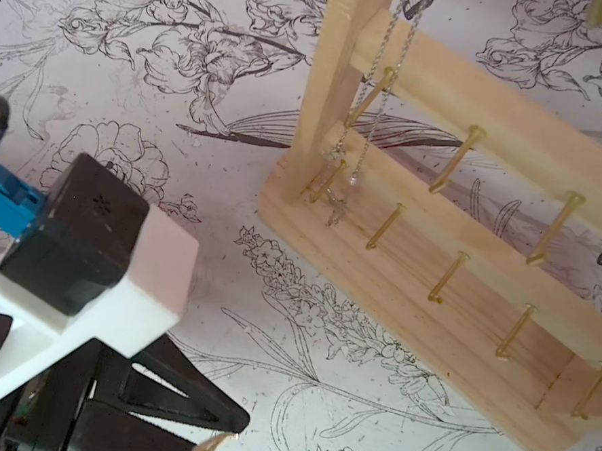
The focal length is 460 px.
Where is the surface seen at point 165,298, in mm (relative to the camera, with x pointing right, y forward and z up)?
(-37, 120, -19)

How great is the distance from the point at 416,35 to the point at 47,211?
0.528 ft

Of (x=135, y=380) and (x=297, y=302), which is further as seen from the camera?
(x=297, y=302)

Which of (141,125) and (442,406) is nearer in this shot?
(442,406)

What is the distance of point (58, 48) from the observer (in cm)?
38.6

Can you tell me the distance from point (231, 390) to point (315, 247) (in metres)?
0.114

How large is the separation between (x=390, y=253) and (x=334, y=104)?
0.141m

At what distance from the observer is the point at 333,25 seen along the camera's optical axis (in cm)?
18.9

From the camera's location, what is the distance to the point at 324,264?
13.59 inches

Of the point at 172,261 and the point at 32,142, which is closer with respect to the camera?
the point at 172,261

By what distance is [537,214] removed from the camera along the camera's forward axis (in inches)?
15.15

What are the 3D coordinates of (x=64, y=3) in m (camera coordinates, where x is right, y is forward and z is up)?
(-0.226, 0.400, 0.201)

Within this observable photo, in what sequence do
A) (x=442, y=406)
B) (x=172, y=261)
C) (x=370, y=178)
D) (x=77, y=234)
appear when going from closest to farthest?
1. (x=77, y=234)
2. (x=172, y=261)
3. (x=370, y=178)
4. (x=442, y=406)

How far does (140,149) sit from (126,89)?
57 millimetres

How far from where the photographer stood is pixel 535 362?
1.131 ft

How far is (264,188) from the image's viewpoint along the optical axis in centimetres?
35.6

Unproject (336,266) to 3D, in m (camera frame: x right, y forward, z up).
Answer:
(0.022, 0.346, -0.027)

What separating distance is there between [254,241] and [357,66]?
0.566 ft

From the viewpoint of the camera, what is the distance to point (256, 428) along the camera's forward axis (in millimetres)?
323

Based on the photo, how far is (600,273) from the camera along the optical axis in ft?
1.238

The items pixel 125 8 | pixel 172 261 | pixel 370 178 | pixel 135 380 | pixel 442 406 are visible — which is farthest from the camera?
pixel 125 8

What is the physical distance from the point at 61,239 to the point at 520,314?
12.70 inches

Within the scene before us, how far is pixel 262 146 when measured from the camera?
378 millimetres
